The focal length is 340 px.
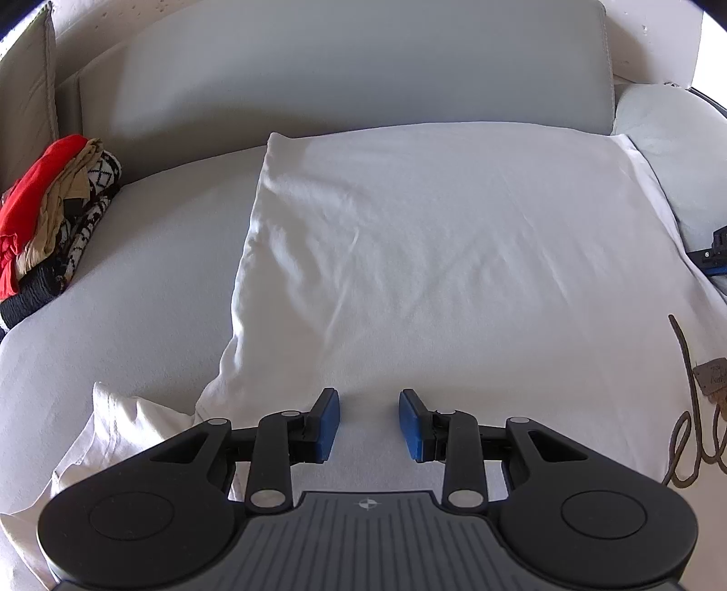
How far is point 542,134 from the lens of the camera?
32.5 centimetres

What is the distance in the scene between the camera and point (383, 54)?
1.055 ft

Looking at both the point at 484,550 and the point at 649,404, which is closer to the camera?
the point at 484,550

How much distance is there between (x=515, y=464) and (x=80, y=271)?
16.35 inches

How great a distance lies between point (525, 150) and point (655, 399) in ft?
0.901

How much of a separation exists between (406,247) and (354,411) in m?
0.117

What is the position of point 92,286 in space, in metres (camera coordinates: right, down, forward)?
(-0.271, -0.031, 0.249)

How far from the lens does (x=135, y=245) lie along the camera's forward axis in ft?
0.902

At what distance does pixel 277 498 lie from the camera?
0.198 feet

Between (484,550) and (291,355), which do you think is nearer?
(484,550)

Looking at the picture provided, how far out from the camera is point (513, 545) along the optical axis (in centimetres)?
4.6

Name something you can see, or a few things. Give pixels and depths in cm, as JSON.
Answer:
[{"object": "white garment", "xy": [455, 255], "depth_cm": 21.8}]

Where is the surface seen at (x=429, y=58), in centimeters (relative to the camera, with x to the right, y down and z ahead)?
(7.2, -31.5, 32.1)

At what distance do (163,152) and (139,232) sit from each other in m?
0.191

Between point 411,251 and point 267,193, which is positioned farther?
point 267,193

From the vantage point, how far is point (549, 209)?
24.2 centimetres

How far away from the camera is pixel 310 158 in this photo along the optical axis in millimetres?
313

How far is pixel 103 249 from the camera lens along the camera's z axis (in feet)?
0.934
